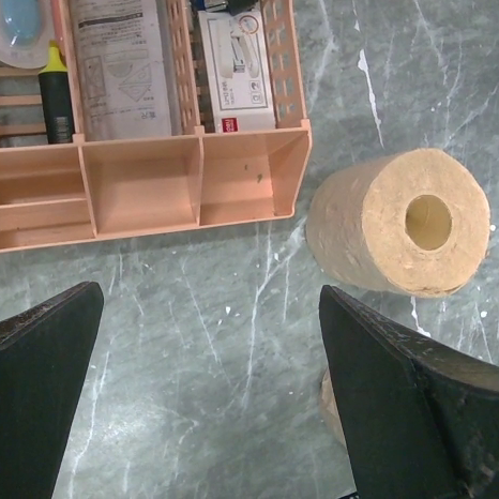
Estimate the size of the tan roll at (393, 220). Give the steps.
Real span ≈ 14.4 cm
Opposite edges: (308, 214), (489, 227)
Span in pixels = √((489 − 308)² + (227 − 214)²) = 181 px
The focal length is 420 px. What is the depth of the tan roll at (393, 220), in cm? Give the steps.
Depth = focal length × real span / span in pixels = 420 × 14.4 / 181 = 33.4 cm
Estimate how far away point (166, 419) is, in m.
0.370
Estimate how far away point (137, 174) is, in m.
0.338
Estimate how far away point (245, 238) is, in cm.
38.8
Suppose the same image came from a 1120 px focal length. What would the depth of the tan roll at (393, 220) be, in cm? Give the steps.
Depth = focal length × real span / span in pixels = 1120 × 14.4 / 181 = 89.1 cm
